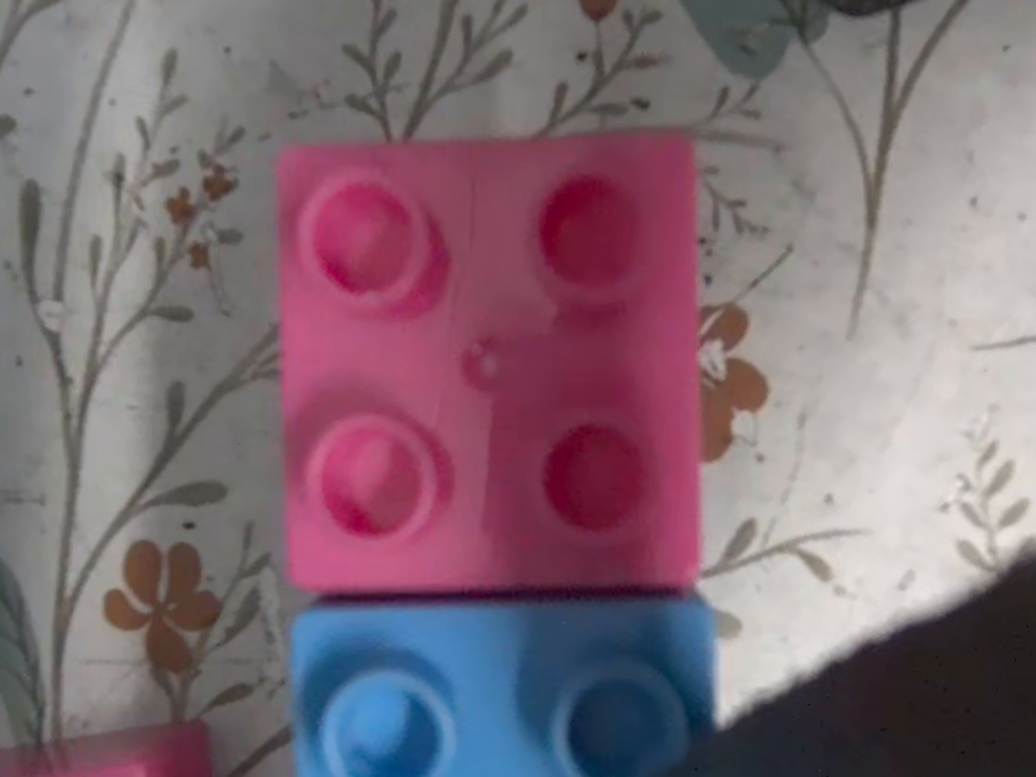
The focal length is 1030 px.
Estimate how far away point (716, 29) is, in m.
0.131
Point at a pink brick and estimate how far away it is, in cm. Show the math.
Pixel: (491, 271)
Edges: (282, 367), (695, 362)
Span in the image = sqrt((695 - 282)^2 + (367 - 362)^2) = 413 px
Actual span: about 3.1 cm
Depth = focal length * actual span / span in the image = 1030 * 3.1 / 413 = 7.7 cm
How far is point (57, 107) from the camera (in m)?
0.135
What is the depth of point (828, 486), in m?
0.133
